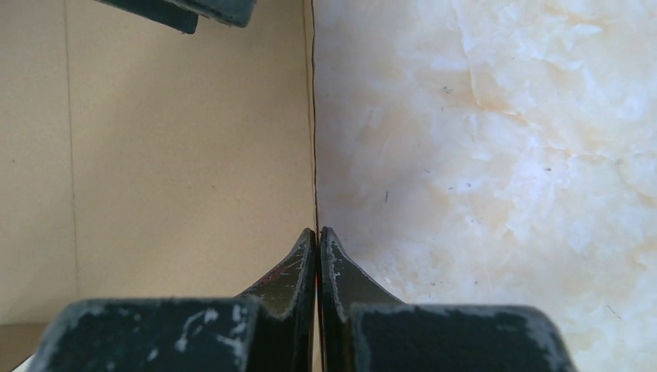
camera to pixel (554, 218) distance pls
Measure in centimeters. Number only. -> 22.4
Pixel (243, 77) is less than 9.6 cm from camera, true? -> no
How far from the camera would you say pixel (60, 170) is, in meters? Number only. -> 0.226
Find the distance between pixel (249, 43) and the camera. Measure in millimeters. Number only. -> 226
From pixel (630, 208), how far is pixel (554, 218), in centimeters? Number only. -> 5.1
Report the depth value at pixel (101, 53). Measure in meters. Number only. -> 0.223
